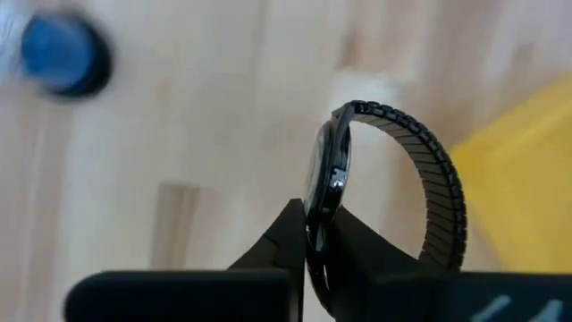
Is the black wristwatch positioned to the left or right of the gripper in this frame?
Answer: The side of the gripper that the black wristwatch is on is the right.
